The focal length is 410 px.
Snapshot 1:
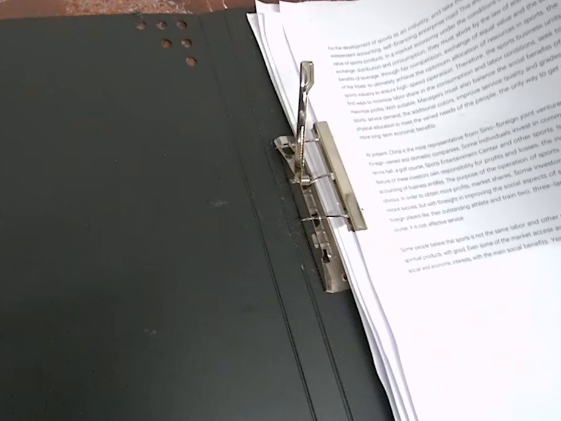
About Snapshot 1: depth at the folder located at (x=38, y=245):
0.20m
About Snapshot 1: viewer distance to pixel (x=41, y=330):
0.18m
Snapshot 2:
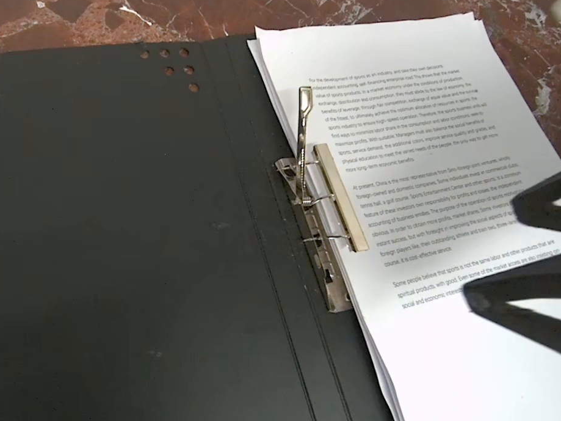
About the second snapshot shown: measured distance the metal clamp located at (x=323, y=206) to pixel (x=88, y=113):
0.16m
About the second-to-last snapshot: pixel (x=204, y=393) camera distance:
0.21m
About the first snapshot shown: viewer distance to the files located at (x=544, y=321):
0.31m
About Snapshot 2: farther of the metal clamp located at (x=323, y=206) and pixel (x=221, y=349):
the metal clamp located at (x=323, y=206)
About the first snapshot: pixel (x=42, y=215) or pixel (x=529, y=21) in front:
pixel (x=42, y=215)
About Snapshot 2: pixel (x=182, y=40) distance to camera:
0.31m
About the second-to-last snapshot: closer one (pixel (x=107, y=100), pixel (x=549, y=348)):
pixel (x=107, y=100)
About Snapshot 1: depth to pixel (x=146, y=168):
0.24m
